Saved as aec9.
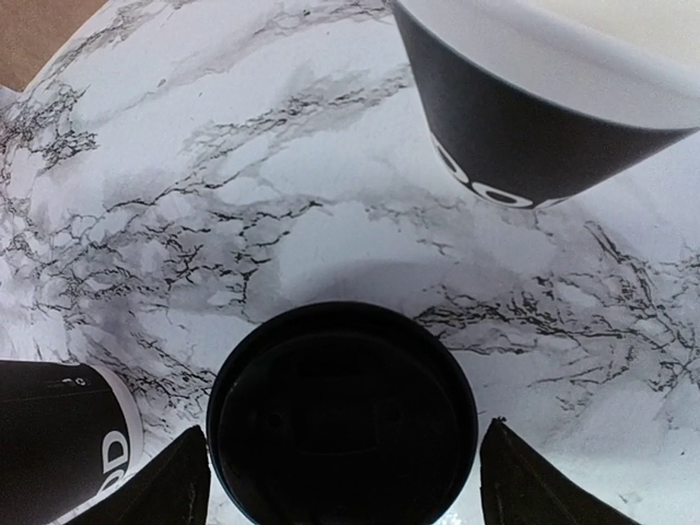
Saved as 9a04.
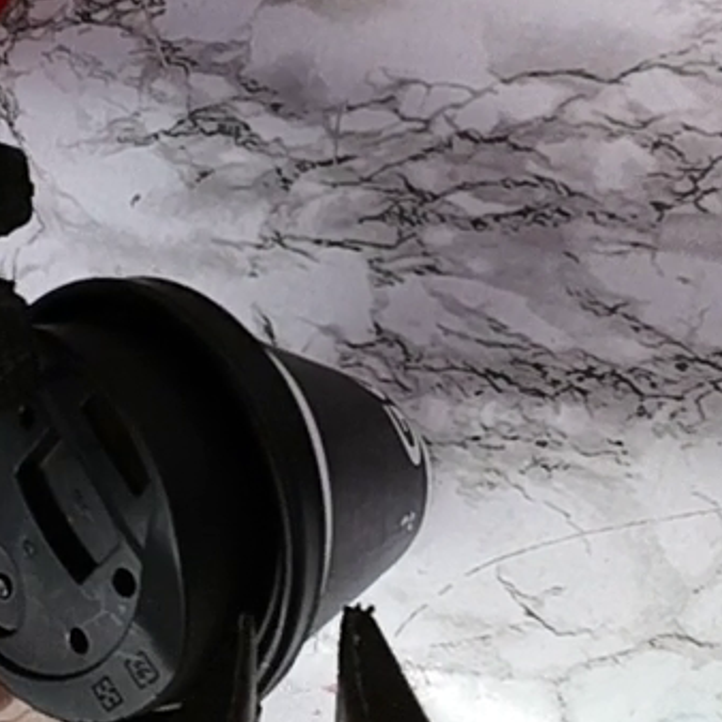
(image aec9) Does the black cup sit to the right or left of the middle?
right

